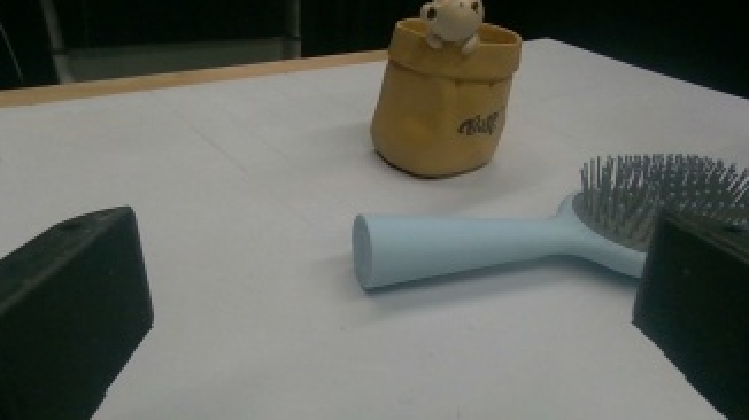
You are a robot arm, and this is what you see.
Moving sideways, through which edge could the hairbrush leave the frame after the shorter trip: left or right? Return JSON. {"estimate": "right"}
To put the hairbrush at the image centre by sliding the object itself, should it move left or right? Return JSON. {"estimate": "left"}
